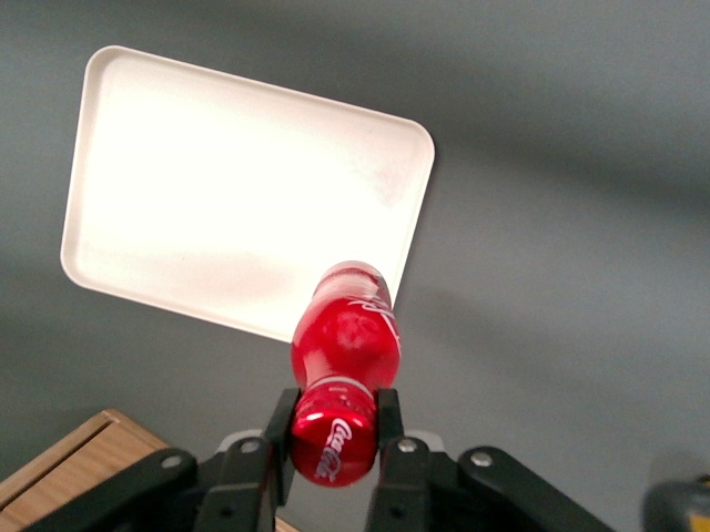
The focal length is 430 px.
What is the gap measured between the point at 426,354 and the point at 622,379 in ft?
0.737

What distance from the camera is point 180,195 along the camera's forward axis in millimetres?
468

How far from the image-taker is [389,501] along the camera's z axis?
8.1cm

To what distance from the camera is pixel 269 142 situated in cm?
45.5

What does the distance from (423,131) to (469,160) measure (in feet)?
0.190

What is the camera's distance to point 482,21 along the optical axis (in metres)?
0.428

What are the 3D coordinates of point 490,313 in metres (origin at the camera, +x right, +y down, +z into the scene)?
(0.145, 0.052, 0.475)

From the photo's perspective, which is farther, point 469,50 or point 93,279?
point 93,279

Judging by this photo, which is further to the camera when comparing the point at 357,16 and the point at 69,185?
the point at 69,185

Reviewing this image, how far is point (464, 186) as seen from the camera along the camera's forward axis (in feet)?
1.491

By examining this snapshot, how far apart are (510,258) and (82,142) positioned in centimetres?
48.4

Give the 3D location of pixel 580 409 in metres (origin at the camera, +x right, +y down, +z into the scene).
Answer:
(0.254, 0.165, 0.489)

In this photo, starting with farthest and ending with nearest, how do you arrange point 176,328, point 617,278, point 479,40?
point 176,328 > point 617,278 > point 479,40

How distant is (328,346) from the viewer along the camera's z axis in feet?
0.568

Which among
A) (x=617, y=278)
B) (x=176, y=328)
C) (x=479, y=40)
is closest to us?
(x=479, y=40)

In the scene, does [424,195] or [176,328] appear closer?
[424,195]

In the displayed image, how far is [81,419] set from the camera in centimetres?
51.7

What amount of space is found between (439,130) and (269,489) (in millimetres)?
408

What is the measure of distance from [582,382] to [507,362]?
0.090 meters

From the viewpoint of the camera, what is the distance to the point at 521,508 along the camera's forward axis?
0.085 metres

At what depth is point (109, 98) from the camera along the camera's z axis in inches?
17.94

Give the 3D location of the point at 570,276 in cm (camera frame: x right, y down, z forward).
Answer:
(23.0, 1.1, 46.5)

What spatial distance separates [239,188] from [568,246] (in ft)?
1.188
